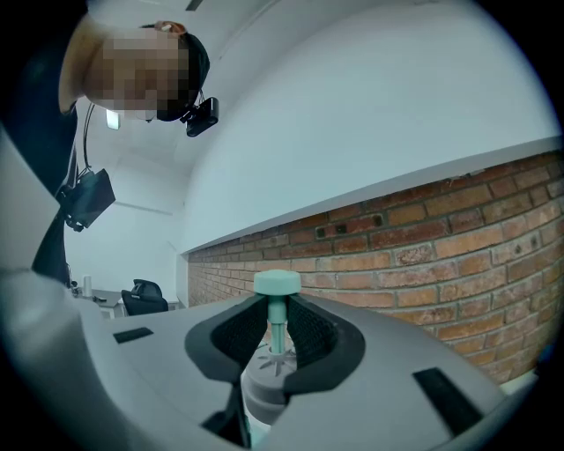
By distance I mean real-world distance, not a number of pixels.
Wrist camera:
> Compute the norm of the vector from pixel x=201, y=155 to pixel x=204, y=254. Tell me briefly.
Straight-line distance, pixel x=201, y=155 to pixel x=204, y=254: 1.679m.
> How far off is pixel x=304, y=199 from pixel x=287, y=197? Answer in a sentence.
In the real scene, pixel x=287, y=197 and pixel x=304, y=199 are separated by 0.065m, point to point.
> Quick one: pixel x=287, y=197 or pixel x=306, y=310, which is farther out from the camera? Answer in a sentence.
Measured from the camera, the farther of pixel x=306, y=310 and pixel x=287, y=197 is pixel x=287, y=197.
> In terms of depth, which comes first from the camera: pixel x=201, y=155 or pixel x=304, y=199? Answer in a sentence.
Depth-wise, of pixel x=201, y=155 and pixel x=304, y=199, the nearer is pixel x=304, y=199.
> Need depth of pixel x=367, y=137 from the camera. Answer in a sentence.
The camera sees pixel x=367, y=137 at a depth of 0.255m.
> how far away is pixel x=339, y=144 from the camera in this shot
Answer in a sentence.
The range from the camera to pixel x=339, y=144 is 0.308m.
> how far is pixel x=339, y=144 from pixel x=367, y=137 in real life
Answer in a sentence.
The distance from pixel x=367, y=137 to pixel x=339, y=144 is 0.076m.
